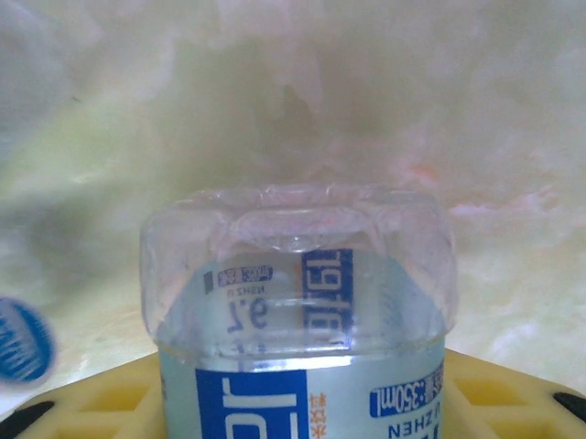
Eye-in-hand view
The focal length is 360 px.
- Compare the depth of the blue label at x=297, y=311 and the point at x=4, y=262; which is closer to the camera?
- The blue label at x=297, y=311.
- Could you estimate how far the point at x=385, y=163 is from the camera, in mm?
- It's 125 mm away.
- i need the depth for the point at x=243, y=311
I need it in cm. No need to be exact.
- I'd say 6 cm.
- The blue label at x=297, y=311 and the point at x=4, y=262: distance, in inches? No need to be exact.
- Somewhere around 5 in.
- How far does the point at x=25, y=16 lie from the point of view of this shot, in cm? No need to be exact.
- Close to 11 cm.
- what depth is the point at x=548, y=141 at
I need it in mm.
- Its depth is about 129 mm.
